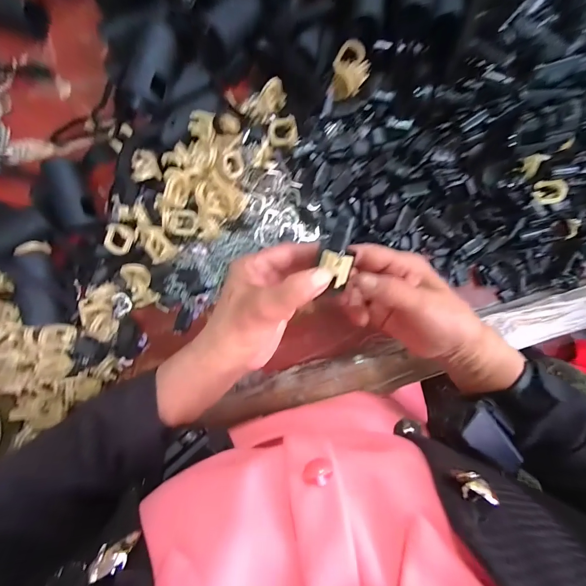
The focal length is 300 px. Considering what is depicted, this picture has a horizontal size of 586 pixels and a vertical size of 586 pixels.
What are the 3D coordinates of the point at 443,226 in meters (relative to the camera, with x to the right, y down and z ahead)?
(0.148, -0.065, 0.297)

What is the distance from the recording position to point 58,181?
262 millimetres

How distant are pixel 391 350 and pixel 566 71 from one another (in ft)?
0.925

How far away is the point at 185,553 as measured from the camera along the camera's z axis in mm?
117

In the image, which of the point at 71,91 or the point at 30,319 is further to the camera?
the point at 71,91

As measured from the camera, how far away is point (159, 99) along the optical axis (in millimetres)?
243

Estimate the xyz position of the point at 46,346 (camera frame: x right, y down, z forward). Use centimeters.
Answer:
(-21.8, 4.7, 26.8)

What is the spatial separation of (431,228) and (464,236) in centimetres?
3.6

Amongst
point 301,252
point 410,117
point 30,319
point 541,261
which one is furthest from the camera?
point 541,261

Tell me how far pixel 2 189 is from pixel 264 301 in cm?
28.4

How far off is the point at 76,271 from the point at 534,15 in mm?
469

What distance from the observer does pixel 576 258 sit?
1.014 ft

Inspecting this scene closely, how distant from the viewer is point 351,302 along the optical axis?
244mm

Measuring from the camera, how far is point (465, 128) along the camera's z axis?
270 mm

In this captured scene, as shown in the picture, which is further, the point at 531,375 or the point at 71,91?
the point at 71,91

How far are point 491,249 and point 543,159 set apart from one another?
9.0 centimetres

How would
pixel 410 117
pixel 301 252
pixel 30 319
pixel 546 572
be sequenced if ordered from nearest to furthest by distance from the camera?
pixel 546 572 < pixel 301 252 < pixel 30 319 < pixel 410 117

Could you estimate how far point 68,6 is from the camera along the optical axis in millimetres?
279

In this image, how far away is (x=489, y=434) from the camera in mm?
225

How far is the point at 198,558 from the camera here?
0.115 meters

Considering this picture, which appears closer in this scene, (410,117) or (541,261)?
(410,117)

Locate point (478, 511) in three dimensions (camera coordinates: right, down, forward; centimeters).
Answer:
(7.9, 9.3, 12.9)

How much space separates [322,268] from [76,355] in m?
0.248
